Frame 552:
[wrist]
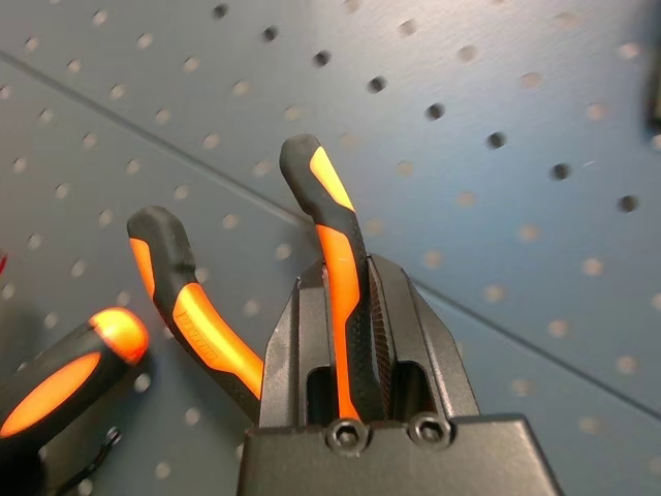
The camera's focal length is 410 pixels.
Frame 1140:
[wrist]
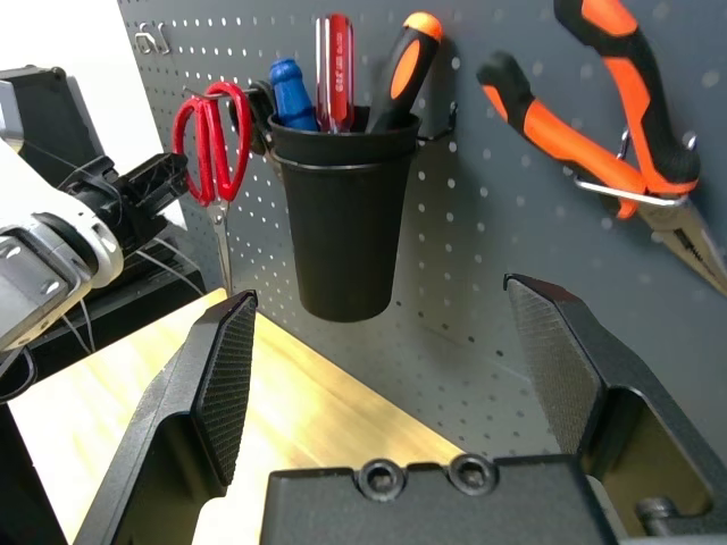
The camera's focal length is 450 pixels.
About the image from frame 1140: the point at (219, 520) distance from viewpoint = 0.359 m
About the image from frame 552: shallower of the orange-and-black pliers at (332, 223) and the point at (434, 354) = The point at (434, 354)
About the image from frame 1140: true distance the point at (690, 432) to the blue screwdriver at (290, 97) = 0.213 m
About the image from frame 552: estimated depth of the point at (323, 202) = 0.118 m
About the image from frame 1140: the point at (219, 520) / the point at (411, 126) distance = 0.335 m
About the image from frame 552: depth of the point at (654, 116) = 0.151 m
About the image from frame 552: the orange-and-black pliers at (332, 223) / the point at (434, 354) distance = 0.048 m
